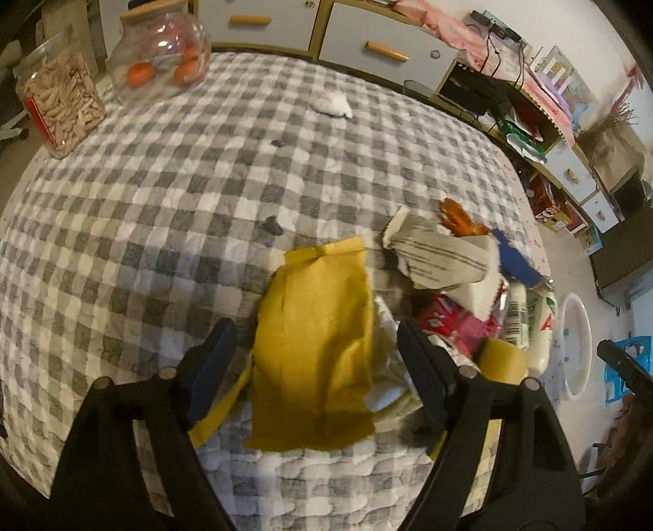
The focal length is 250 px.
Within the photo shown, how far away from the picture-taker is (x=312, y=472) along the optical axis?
113mm

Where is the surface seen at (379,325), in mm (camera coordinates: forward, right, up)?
(117, 31, -34)

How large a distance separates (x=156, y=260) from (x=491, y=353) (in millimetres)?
217

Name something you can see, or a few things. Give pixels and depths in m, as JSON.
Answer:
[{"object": "checked tablecloth", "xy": [163, 204], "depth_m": 0.161}, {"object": "sheet crumpled white wrapping", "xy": [388, 368], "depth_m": 0.103}, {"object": "striped grey-white packet", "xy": [441, 257], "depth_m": 0.160}, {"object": "red wrapper", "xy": [457, 327], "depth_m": 0.130}, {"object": "yellow sheet", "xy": [314, 347], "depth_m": 0.113}]

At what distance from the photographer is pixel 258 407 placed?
10.3cm

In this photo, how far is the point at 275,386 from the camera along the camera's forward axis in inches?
4.12

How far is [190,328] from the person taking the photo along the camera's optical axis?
5.24 inches

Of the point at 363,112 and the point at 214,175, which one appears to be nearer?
the point at 214,175

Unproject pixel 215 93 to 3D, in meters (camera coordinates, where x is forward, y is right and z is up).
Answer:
(0.227, -0.115, 0.187)

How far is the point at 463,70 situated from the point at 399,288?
0.753m

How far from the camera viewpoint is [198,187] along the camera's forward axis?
173mm

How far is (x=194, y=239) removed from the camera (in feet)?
0.512

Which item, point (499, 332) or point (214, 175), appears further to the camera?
point (214, 175)

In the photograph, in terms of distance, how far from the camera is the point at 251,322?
0.473 feet

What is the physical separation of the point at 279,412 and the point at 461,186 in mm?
284

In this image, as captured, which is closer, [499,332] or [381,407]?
[381,407]

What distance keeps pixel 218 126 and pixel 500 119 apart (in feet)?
3.129

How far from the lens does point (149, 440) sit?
9.6 centimetres
